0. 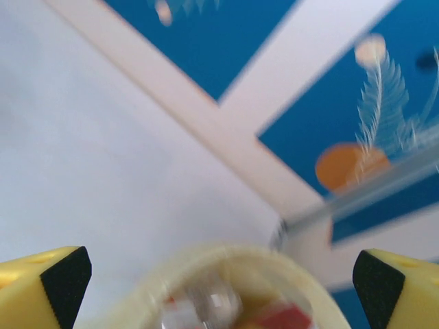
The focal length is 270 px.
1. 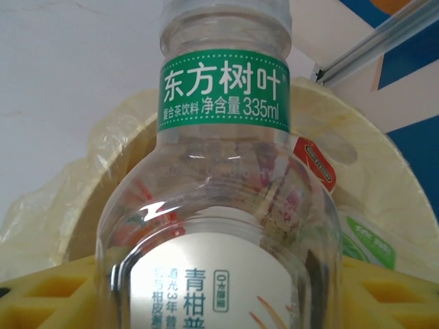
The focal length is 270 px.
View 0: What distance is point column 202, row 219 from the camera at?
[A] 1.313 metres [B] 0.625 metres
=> B
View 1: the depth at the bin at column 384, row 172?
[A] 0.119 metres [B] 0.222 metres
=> B
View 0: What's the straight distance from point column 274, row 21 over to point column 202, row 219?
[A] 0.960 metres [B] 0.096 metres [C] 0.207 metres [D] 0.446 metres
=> D
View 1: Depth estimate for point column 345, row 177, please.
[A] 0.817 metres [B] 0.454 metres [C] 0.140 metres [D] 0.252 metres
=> D
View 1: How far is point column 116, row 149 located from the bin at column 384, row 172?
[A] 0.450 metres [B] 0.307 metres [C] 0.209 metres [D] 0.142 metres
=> C
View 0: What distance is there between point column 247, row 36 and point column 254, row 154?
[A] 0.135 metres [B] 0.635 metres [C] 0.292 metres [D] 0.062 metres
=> C
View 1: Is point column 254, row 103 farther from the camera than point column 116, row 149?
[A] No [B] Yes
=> A
